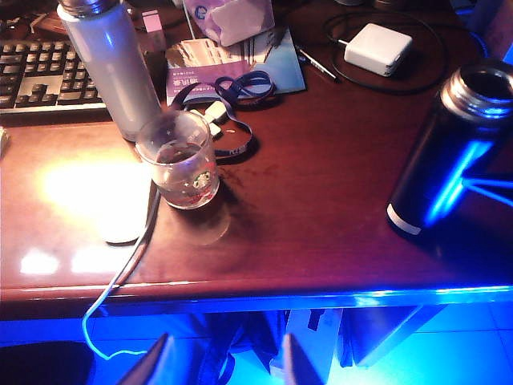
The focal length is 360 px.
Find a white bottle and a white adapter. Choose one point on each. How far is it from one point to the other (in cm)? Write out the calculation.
White bottle: at (111, 67), depth: about 40.8 cm
White adapter: at (378, 48), depth: about 56.1 cm
Gap in the image plane: about 35.6 cm
Depth gap = 56.1 - 40.8 = 15.3 cm
Total distance = sqrt(gap in the image plane^2 + depth gap^2) = sqrt(35.6^2 + 15.3^2) = 38.7 cm
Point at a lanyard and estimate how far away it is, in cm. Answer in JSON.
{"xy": [236, 96], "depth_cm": 54.2}
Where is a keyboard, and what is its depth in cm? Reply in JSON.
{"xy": [40, 72], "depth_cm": 54.9}
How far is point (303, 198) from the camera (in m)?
0.45
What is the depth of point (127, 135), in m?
0.50
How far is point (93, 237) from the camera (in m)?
0.43
